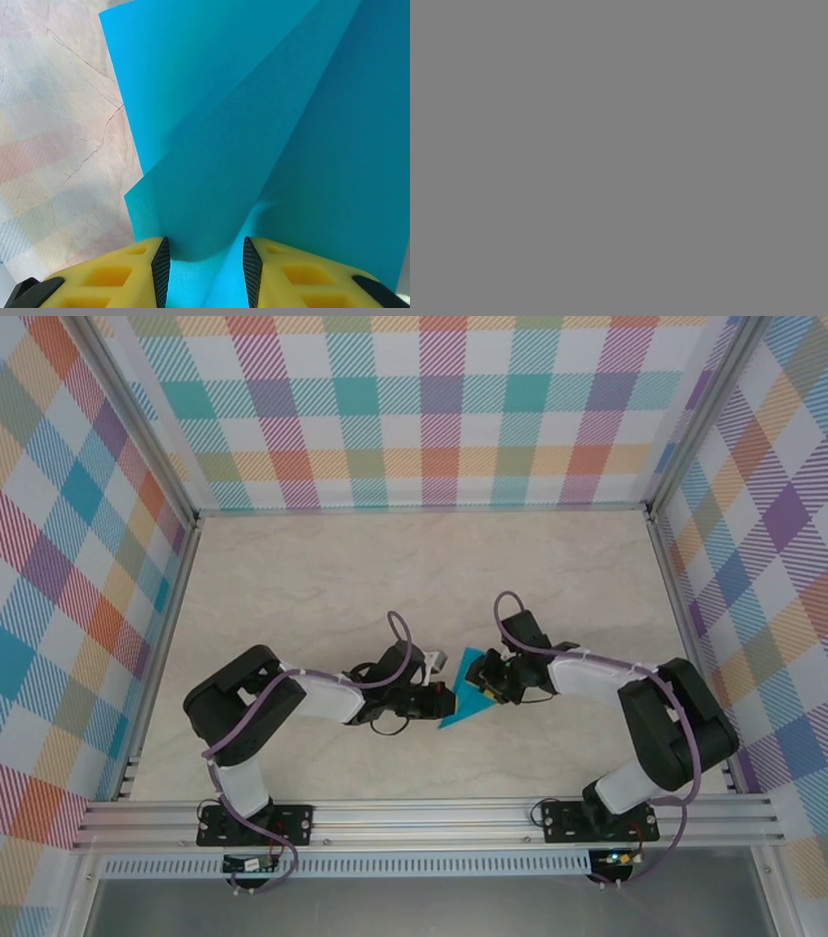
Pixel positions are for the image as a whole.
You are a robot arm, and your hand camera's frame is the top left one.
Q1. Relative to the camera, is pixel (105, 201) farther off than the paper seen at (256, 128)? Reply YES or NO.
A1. YES

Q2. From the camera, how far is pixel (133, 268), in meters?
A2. It's about 0.069 meters away.

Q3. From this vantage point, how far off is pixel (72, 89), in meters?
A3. 0.127 meters or so.

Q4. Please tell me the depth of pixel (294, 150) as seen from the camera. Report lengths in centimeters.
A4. 7.3 centimeters from the camera.

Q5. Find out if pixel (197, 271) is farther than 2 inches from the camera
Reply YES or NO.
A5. YES

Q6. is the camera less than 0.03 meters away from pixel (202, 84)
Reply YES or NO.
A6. NO

